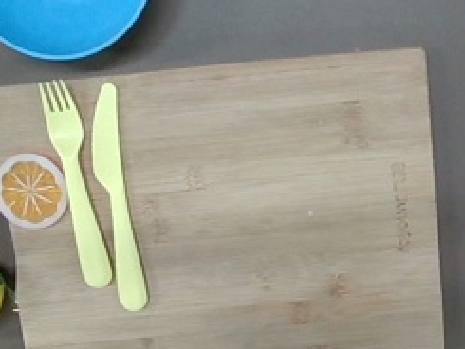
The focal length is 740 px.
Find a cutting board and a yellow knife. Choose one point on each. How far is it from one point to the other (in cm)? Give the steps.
Cutting board: at (279, 175), depth ≈ 55.5 cm
Yellow knife: at (107, 137), depth ≈ 54.8 cm
Gap in the image plane ≈ 13.2 cm
Depth gap = 55.5 − 54.8 = 0.7 cm
Total distance = √(gap in the image plane² + depth gap²) = √(13.2² + 0.7²) = 13.2 cm
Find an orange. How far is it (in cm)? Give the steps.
Pixel: (27, 188)
Edge pixels: (30, 154), (30, 228)
Size in pixels = 228 − 154 = 74 px
Actual size ≈ 5.7 cm
Distance = focal length × actual size / size in pixels = 740 × 5.7 / 74 = 57.0 cm
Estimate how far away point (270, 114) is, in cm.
54.8
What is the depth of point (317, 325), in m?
0.575
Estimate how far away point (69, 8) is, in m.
0.536
